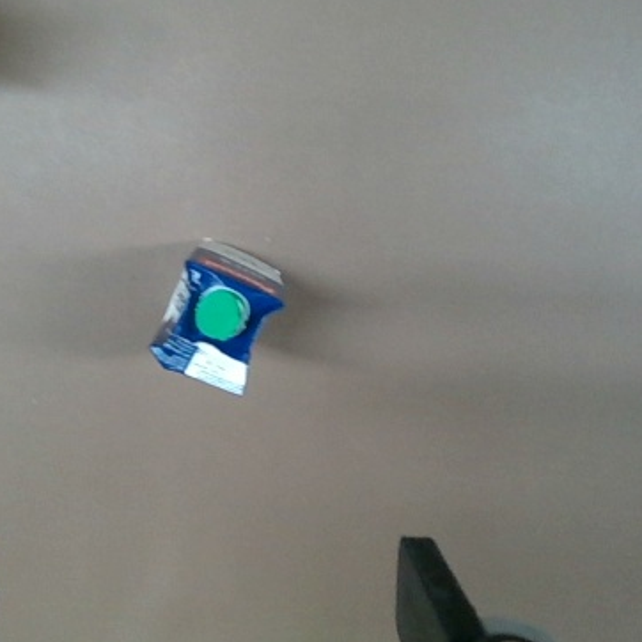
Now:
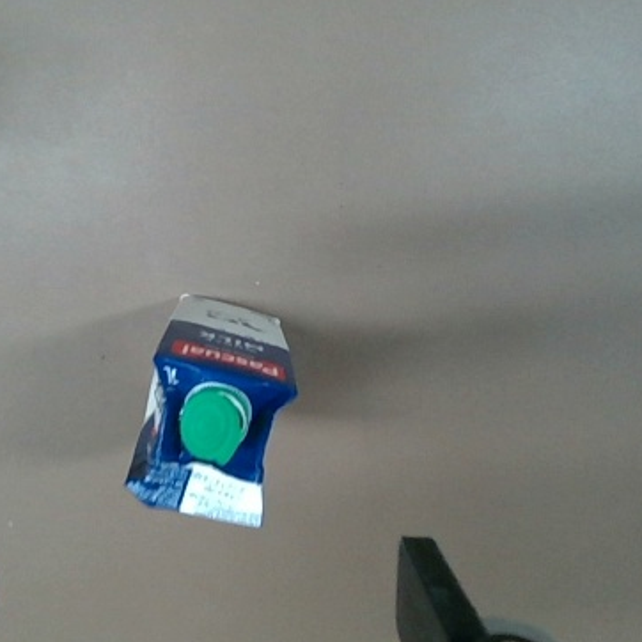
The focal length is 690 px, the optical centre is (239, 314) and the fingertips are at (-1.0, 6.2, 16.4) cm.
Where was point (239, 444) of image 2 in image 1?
[235, 334]
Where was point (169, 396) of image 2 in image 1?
[191, 292]
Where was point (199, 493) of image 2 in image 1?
[201, 364]
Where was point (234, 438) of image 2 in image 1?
[233, 328]
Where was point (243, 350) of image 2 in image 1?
[250, 274]
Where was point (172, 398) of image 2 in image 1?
[194, 294]
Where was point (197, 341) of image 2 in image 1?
[217, 261]
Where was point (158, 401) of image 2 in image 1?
[183, 297]
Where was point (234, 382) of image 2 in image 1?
[240, 290]
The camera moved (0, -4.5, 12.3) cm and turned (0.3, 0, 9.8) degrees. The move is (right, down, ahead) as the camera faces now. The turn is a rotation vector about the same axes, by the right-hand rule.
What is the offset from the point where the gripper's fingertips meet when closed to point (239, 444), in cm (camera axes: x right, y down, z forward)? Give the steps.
In image 1: (235, 334)
Lens distortion: small
Corrected for the turn = (235, 334) rotated by (-0.3, 0, -9.8) degrees = (239, 338)
Disparity in y = 338 - 444 = -106 px
Pixels from centre = 338 - 314 = 24 px
Depth = (focal length * move down - pixels from centre * move ahead) / disparity = (690 * (-4.5) - 24 * 12.3) / (-106) = (-3105 - 295.2) / (-106) = -3400.2 / (-106) = 32.1 cm
Right of the camera = (x - centre x) * depth / focal length = (239 - 239) * 32.1 / 690 = 0.0 cm
Down from the camera = (y - centre y) * depth / focal length = (444 - 314) * 32.1 / 690 = 6.0 cm
Offset = (right, down, depth) - fingertips = (0.0, 6.0, 32.1) - (-1.0, 6.2, 16.4) = (1.0, -0.2, 15.7) cm
Would the fingertips close on that exact spot? no
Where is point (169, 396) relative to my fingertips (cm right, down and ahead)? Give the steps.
In image 1: (191, 292)
Lens distortion: small
Corrected for the turn = (191, 292) rotated by (-0.3, 0, -9.8) degrees = (188, 304)
Disparity in y = 304 - 396 = -92 px
Pixels from centre = 304 - 314 = -10 px
Depth = (focal length * move down - pixels from centre * move ahead) / disparity = (690 * (-4.5) - (-10) * 12.3) / (-92) = (-3105 - (-123)) / (-92) = -2982 / (-92) = 32.4 cm
Right of the camera = (x - centre x) * depth / focal length = (169 - 239) * 32.4 / 690 = -3.3 cm
Down from the camera = (y - centre y) * depth / focal length = (396 - 314) * 32.4 / 690 = 3.9 cm
Offset = (right, down, depth) - fingertips = (-3.3, 3.9, 32.4) - (-1.0, 6.2, 16.4) = (-2.3, -2.3, 16.0) cm
Would the fingertips close on that exact spot? no
